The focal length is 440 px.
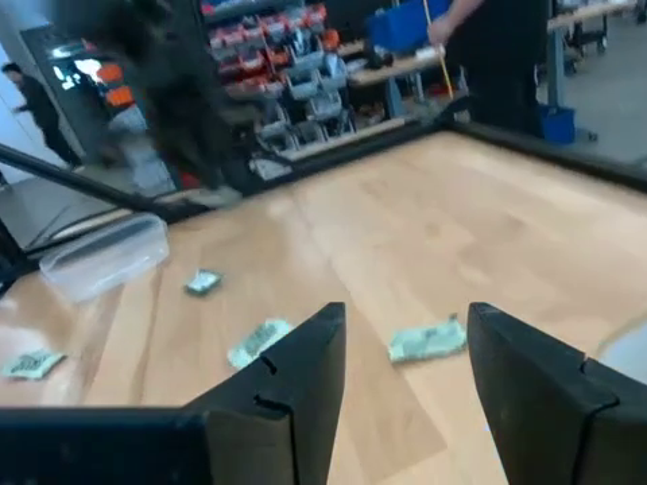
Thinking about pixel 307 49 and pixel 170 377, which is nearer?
pixel 170 377

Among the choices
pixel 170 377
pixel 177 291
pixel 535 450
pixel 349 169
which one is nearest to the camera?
pixel 535 450

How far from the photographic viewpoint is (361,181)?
2.123ft

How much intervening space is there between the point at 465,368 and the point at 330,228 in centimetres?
28.5

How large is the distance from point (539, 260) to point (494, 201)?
13.2cm

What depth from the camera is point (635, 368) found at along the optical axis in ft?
0.78

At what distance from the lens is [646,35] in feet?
14.09

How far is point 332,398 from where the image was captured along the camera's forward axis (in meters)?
0.09

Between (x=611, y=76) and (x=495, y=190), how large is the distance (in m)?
3.93

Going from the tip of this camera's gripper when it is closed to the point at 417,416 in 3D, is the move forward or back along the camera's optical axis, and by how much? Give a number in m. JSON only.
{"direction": "forward", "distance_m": 0.151}

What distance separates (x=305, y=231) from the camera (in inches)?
21.52

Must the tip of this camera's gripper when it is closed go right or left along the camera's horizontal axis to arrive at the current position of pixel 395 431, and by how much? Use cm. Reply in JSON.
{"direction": "right", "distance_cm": 2.2}

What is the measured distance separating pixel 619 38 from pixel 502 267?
568.9 cm

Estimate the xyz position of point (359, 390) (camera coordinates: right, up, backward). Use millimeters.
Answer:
(24, -99, -291)

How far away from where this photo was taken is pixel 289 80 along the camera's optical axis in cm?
222.4

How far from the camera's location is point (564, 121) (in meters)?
2.39

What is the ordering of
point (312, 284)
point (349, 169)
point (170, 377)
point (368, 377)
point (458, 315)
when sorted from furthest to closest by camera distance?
1. point (349, 169)
2. point (312, 284)
3. point (170, 377)
4. point (458, 315)
5. point (368, 377)

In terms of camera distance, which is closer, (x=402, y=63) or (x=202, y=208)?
(x=202, y=208)

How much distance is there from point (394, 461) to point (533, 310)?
0.498ft

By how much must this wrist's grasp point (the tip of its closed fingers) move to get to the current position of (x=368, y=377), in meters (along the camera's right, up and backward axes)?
(0.011, -0.074, -0.190)

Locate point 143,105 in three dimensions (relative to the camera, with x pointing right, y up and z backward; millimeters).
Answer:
(-169, 129, -427)

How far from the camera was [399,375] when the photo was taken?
0.957 feet

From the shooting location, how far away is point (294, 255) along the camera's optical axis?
1.624 ft

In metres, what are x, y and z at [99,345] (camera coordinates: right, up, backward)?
(-0.218, -0.101, -0.445)

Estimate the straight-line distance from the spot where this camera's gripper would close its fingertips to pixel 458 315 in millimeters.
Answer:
236

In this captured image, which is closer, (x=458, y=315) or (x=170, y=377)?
(x=458, y=315)
